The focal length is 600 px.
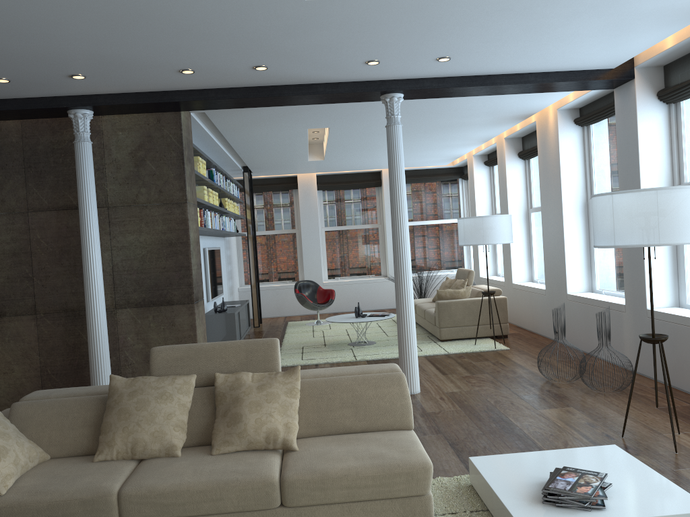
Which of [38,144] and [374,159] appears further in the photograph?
[374,159]

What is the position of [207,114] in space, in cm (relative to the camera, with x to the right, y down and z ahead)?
(-149, -157, 649)

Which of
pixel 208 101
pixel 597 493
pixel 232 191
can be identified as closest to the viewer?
pixel 597 493

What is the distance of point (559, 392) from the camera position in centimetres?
549

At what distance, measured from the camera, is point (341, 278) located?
13.2m

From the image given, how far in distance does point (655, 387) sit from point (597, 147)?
401 centimetres

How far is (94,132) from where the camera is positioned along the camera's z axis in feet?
19.2

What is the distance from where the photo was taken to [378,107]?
671 cm

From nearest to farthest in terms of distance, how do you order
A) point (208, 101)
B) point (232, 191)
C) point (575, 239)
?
point (208, 101) < point (575, 239) < point (232, 191)

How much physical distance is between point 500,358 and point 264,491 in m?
4.77

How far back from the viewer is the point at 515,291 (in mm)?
9466

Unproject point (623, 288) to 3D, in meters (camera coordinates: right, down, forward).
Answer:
(3.18, 0.34, 6.82)

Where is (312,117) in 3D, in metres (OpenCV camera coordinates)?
(-0.38, -1.66, 7.02)

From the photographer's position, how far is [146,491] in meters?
2.92

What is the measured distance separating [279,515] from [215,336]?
228 inches

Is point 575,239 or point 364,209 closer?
point 575,239

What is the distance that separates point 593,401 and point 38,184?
18.2ft

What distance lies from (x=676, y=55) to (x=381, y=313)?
496 centimetres

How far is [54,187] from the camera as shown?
5.83 metres

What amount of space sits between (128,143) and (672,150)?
5.28 m

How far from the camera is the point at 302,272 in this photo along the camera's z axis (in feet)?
43.0

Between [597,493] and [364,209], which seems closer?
[597,493]

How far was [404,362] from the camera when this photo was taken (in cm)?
578
